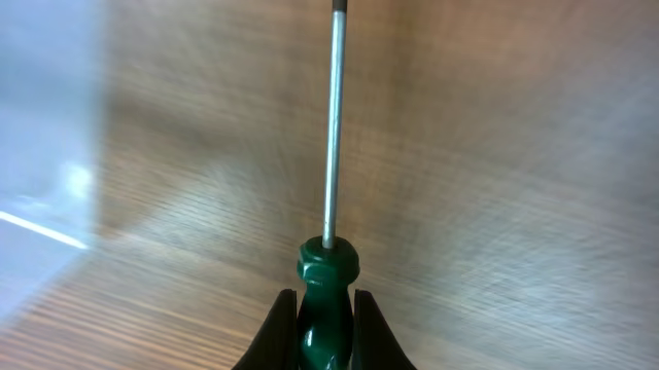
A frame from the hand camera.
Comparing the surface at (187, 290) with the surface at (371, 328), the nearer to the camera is the surface at (371, 328).
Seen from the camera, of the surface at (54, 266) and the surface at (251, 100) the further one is the surface at (54, 266).
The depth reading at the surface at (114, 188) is 4.8 inches.
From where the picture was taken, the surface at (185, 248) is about 5.0 inches away.
